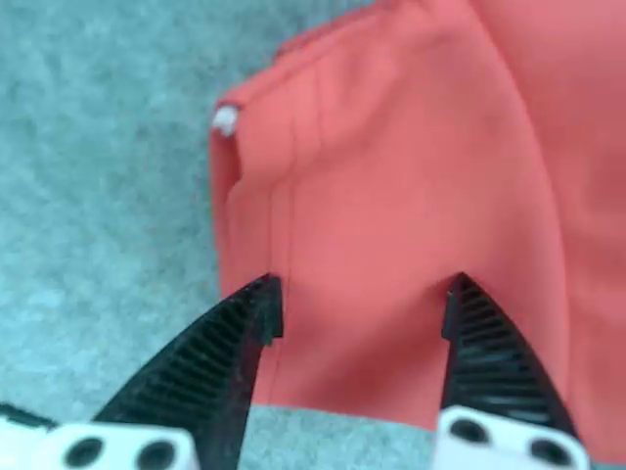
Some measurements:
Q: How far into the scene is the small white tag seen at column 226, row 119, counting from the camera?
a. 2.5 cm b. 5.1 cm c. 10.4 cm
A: c
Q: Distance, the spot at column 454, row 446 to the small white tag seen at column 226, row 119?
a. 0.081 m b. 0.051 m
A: a
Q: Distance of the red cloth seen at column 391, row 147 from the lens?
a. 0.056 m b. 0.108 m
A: b
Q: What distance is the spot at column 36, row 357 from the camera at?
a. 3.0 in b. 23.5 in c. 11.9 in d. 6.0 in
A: d
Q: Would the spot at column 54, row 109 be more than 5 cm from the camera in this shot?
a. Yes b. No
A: a
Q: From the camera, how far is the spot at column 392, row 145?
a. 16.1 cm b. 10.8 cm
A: b
